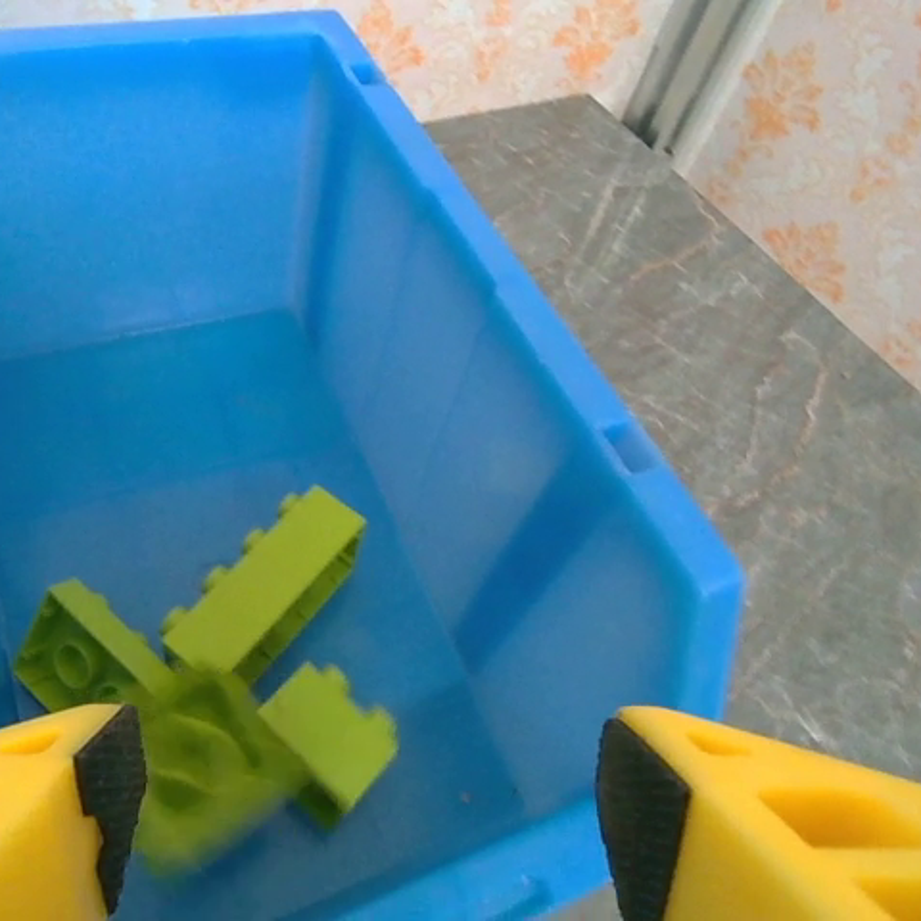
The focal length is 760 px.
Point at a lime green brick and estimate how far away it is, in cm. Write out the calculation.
Position in the image: (342, 739)
Edges: (276, 692), (369, 784)
Size in the image = √((369 − 276)² + (784 − 692)²) = 131 px
Actual size ≈ 3.1 cm
Distance from the camera = focal length × actual size ÷ size in the image = 760 × 3.1 ÷ 131 = 18.0 cm
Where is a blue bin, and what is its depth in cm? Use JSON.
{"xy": [112, 286], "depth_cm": 26.5}
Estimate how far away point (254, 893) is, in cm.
19.1
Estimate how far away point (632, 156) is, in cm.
41.6
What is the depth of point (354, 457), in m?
0.269
